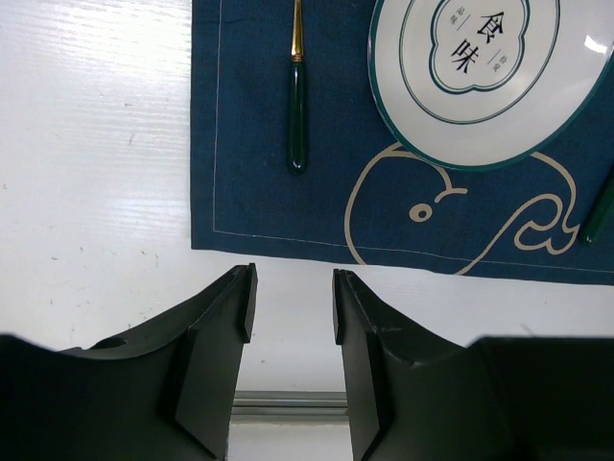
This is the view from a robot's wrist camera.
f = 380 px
Operator: distance from camera to the spot at [139, 56] in centimeters? Round it.
Robot: Roughly 26 cm from the viewpoint.
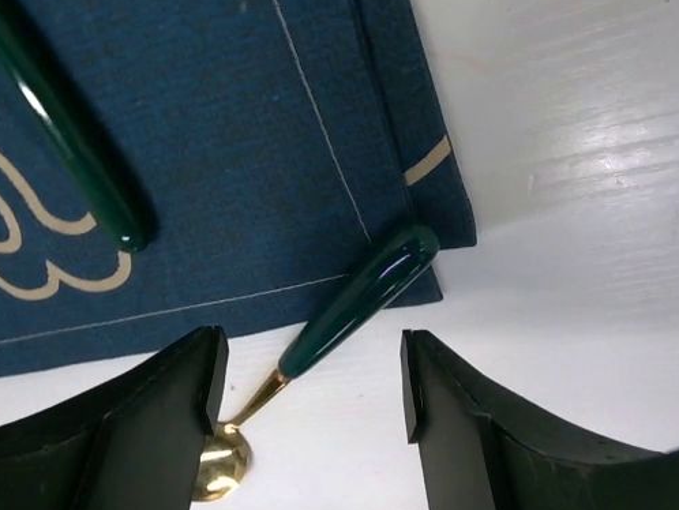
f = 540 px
Operator: distance from camera to the spoon at [356, 302] in centimeters? Round it.
Robot: Roughly 17 cm from the viewpoint.
